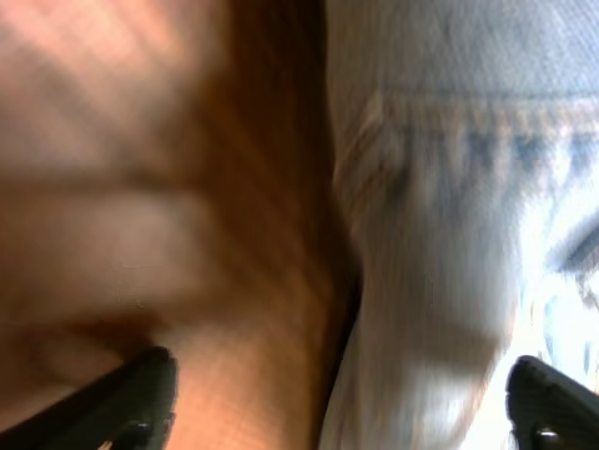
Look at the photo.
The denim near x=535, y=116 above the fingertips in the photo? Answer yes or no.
yes
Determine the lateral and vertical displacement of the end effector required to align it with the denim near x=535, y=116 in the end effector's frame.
right by 4.6 cm, up by 5.3 cm
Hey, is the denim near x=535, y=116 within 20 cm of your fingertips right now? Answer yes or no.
yes
